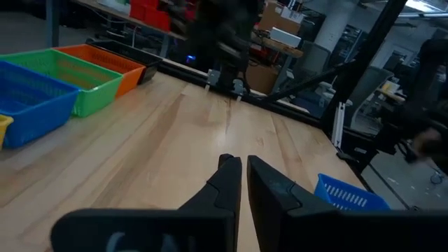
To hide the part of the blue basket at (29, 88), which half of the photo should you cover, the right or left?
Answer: Left
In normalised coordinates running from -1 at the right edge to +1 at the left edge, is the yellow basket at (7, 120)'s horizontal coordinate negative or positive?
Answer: Positive
